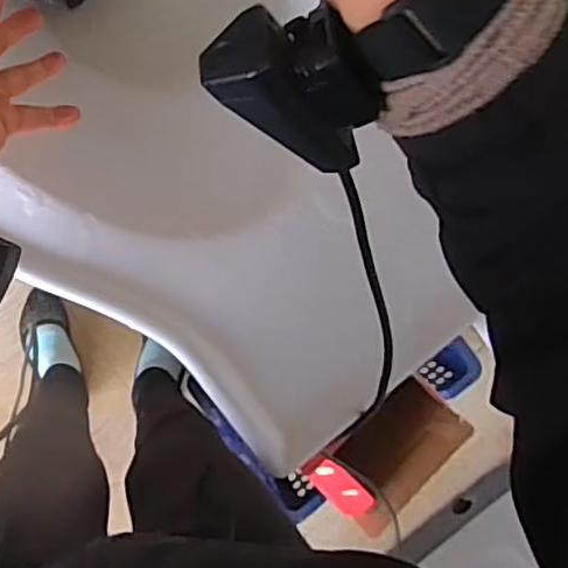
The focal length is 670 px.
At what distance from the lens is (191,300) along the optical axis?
47.0 cm

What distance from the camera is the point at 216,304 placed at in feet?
1.55

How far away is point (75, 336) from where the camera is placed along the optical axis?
4.004ft

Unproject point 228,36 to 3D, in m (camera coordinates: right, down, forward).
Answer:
(-0.020, -0.086, 0.224)

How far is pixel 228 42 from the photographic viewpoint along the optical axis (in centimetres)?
22.4

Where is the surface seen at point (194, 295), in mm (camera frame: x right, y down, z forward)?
(-65, 6, 470)

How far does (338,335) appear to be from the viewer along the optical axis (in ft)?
1.60

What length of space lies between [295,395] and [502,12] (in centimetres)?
33.1

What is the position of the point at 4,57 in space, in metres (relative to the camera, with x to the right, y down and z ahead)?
(-0.175, -0.139, 0.380)

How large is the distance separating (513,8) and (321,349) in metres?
0.31

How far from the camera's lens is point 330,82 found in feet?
0.73

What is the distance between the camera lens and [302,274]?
1.580 ft

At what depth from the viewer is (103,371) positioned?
49.60 inches

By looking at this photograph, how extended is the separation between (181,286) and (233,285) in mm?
36

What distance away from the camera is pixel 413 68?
222 mm

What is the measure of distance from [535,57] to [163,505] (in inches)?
26.99
